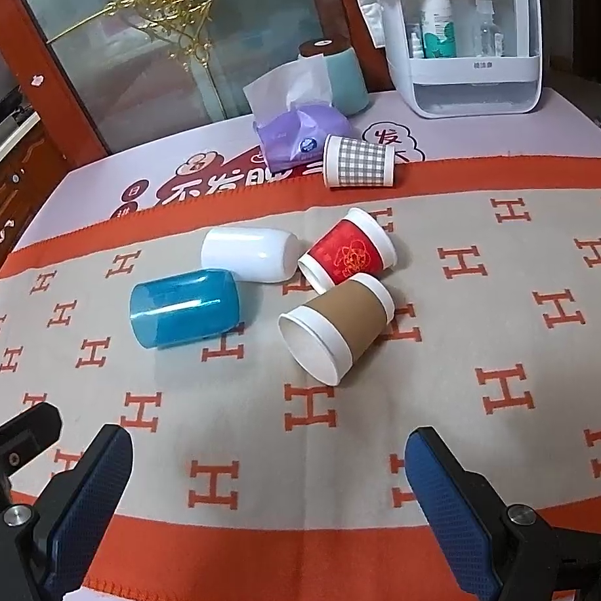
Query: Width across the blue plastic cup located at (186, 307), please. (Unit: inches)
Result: 2.8
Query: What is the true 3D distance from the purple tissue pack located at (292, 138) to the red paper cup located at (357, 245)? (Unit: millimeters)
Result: 280
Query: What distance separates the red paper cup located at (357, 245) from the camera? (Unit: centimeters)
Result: 37.7
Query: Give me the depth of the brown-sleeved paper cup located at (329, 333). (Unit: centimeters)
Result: 32.2
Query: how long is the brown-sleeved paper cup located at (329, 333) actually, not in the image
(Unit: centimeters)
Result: 10.6
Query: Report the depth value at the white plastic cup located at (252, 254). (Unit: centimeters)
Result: 41.9
